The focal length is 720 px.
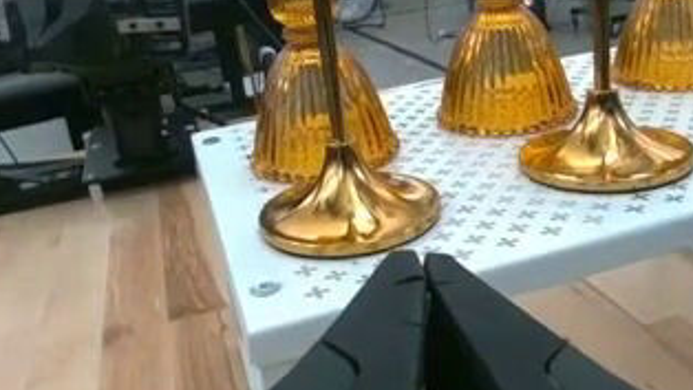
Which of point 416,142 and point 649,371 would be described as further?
point 649,371

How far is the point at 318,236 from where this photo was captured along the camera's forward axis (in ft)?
0.79

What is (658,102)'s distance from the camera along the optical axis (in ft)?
1.15

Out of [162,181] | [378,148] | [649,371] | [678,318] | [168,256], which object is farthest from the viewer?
[162,181]

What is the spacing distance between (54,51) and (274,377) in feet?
1.29

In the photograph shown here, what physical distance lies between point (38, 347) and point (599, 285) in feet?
1.21

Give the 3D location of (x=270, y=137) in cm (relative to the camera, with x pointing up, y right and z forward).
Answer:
(2.6, -3.4, 32.1)

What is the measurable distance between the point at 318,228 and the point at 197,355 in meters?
0.24

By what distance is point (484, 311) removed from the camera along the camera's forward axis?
3.25 inches

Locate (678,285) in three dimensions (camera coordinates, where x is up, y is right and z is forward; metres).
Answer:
(-0.056, 0.206, 0.443)

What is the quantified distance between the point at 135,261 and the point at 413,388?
1.788 feet

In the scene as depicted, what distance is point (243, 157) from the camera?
0.35 metres

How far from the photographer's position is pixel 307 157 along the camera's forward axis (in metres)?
0.31

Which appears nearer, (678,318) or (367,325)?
(367,325)

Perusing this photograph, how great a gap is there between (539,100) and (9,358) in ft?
1.22

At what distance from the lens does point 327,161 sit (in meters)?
0.26

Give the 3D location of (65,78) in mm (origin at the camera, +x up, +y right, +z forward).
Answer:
(170, -408, 1035)

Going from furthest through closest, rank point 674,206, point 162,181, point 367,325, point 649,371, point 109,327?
point 162,181
point 109,327
point 649,371
point 674,206
point 367,325

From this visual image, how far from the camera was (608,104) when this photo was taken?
0.27 m

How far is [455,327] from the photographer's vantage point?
80 millimetres

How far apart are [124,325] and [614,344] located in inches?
12.38

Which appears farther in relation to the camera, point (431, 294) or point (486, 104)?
point (486, 104)

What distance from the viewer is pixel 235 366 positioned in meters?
0.43
